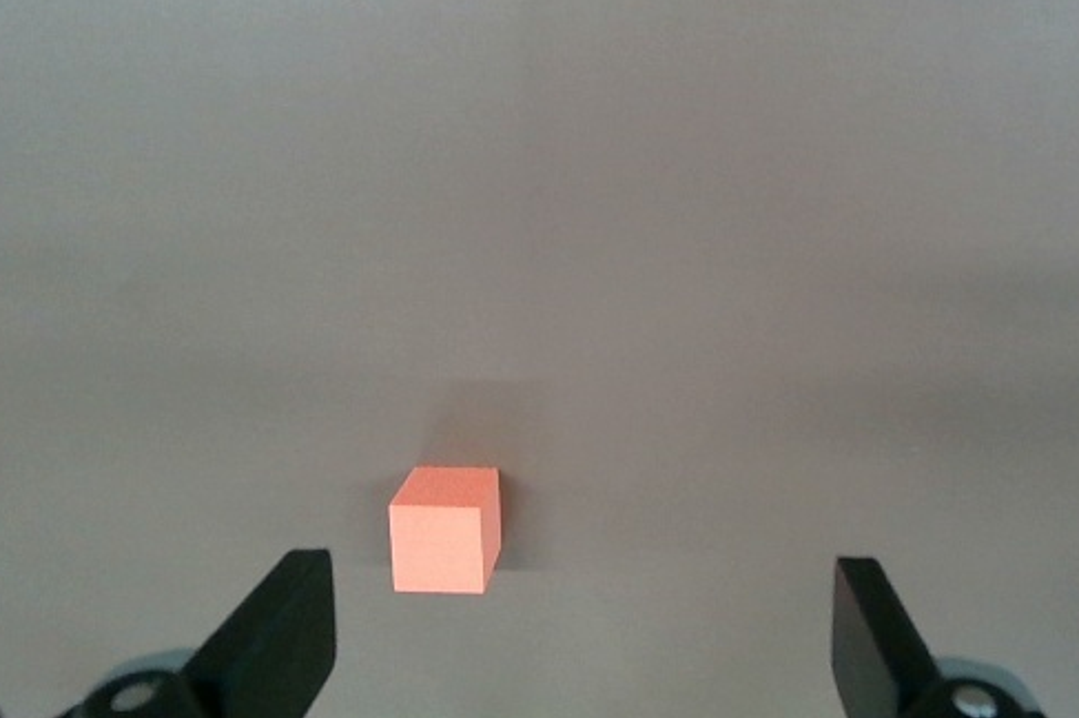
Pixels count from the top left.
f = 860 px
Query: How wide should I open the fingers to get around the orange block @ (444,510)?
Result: 7.2 centimeters
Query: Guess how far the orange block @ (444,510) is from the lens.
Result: 55.5 centimeters
